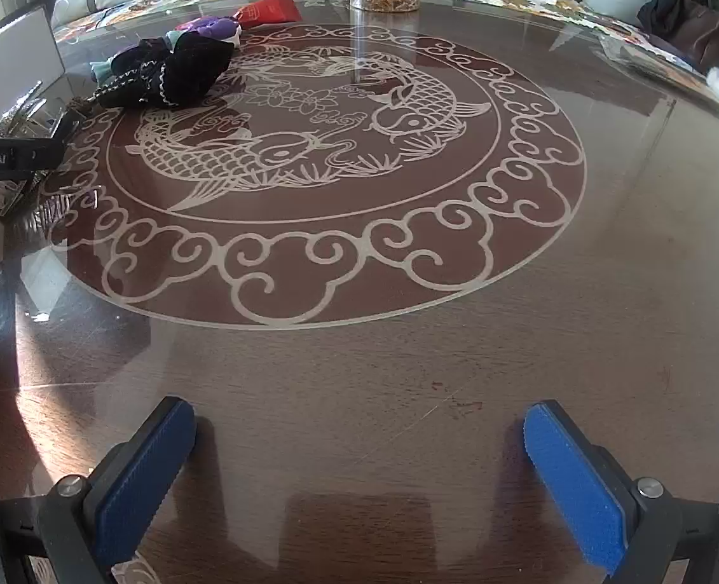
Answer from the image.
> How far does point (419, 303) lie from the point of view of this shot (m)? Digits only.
0.138
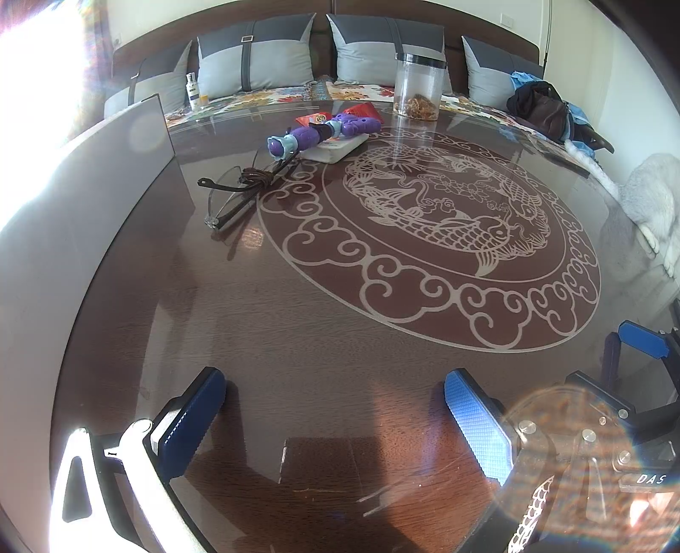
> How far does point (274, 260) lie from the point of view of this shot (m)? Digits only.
0.158
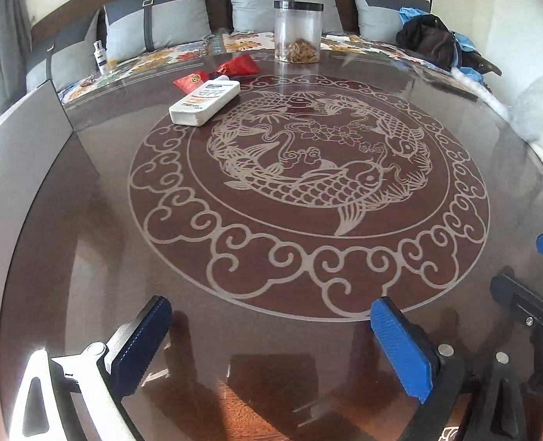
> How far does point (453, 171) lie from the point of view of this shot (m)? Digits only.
0.186
